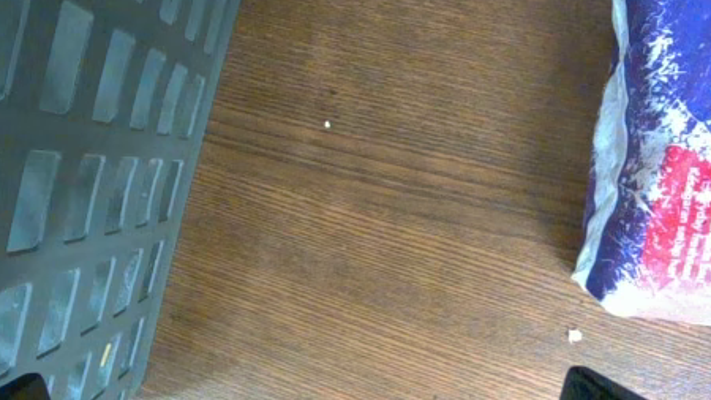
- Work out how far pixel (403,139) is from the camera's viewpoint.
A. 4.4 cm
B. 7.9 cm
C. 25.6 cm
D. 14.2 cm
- C.
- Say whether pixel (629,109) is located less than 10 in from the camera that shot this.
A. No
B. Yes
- B.
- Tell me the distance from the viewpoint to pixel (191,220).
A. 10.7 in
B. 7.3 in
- A.
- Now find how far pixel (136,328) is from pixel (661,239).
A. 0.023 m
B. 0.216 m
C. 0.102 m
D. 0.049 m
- B.
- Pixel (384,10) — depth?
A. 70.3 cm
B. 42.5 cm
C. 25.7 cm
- C.
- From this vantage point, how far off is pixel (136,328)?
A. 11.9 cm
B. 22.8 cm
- B.
